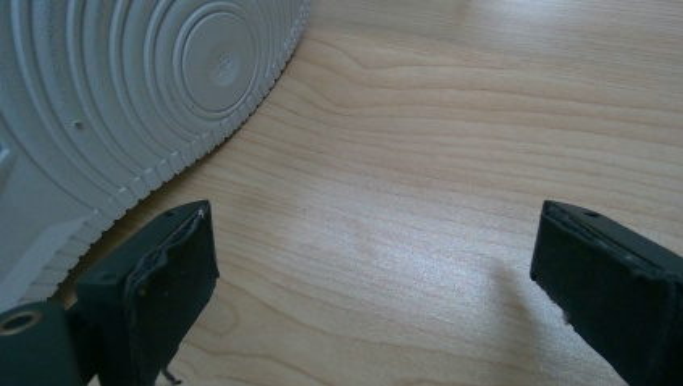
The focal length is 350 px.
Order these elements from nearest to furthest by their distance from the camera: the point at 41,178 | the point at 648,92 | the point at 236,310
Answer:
the point at 41,178, the point at 236,310, the point at 648,92

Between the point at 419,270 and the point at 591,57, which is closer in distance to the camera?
the point at 419,270

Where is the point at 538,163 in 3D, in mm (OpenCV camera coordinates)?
(72, -11, 128)

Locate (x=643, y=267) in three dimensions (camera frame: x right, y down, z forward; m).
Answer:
(0.052, 0.013, 0.060)

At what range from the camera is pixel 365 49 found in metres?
0.168

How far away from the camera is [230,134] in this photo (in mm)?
149

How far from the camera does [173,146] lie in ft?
0.411

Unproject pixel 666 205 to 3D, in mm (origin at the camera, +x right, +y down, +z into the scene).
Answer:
(107, 4, 115)

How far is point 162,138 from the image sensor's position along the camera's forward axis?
120 mm

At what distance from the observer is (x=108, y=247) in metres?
0.123

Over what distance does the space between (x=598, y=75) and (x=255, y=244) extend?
15.3 cm

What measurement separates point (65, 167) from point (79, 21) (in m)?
0.039

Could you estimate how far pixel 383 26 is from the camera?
17.4 centimetres

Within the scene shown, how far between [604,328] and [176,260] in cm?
8.6

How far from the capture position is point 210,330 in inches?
4.49

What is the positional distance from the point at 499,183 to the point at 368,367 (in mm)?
77

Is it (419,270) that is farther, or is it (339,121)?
(339,121)

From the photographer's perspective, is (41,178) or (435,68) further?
(435,68)

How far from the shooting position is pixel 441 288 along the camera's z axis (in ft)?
0.366

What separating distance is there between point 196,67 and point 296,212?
0.201 feet

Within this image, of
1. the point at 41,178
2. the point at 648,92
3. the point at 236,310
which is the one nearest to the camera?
the point at 41,178

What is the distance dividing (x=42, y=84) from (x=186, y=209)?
0.047 m

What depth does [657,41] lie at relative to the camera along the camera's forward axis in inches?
5.82
